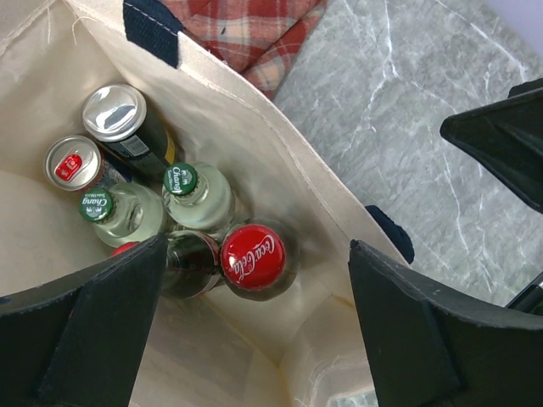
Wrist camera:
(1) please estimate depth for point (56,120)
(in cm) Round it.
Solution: Depth: 28 cm.
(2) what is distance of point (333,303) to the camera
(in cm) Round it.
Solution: Roughly 37 cm.
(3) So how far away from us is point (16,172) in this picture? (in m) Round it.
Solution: About 0.27 m from the camera.
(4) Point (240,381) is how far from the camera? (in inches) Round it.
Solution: 11 in or so.
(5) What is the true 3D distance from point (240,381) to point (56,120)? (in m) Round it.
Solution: About 0.27 m, straight-line.
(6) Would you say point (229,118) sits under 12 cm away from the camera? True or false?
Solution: false
